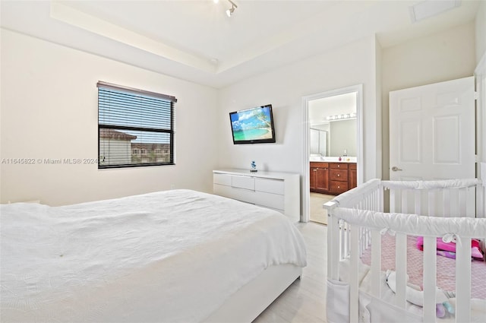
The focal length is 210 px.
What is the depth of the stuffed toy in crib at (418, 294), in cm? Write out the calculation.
Opposite edges: (386, 283), (454, 309)
Physical size ≈ 37.9 cm
Size in the image = √((454 − 386)² + (309 − 283)²) = 73 px
Distance = focal length × physical size ÷ size in the image = 210 × 37.9 ÷ 73 = 109.0 cm
